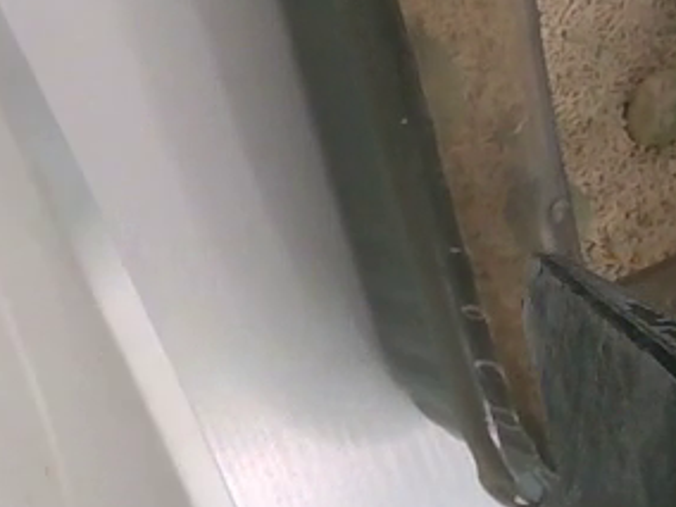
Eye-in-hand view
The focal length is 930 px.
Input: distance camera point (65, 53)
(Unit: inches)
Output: Estimated at 9.4 inches.
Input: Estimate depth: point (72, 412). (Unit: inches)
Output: Roughly 7.8 inches from the viewpoint.
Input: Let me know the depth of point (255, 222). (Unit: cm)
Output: 27.9 centimetres, roughly.
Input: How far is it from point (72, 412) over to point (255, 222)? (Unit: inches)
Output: Around 3.8 inches, point to point.
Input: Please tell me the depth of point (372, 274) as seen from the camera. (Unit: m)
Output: Roughly 0.293 metres.
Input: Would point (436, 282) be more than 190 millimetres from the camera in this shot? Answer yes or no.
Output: Yes.
